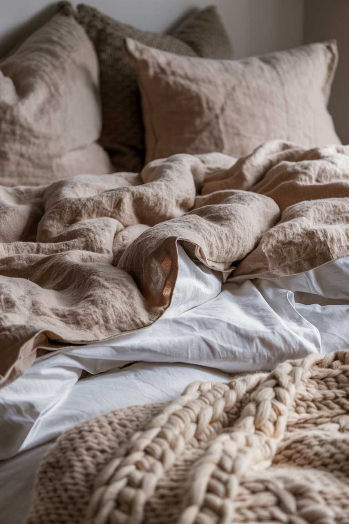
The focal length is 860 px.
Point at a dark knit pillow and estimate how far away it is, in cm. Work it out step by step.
Position in the image: (124, 74)
Opposite edges: (101, 142), (211, 7)
Size in the image = √((211 - 101)² + (142 - 7)²) = 174 px
Real size ≈ 55.7 cm
Depth = focal length · real size / size in the image = 860 · 55.7 / 174 = 275.3 cm
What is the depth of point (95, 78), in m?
2.700
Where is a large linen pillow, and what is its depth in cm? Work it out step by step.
Position in the image: (235, 100)
Opposite edges: (142, 104), (329, 93)
Size in the image = √((329 - 142)² + (104 - 93)²) = 187 px
Real size ≈ 58.7 cm
Depth = focal length · real size / size in the image = 860 · 58.7 / 187 = 270.0 cm
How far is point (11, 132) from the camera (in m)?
2.367
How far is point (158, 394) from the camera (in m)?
1.509
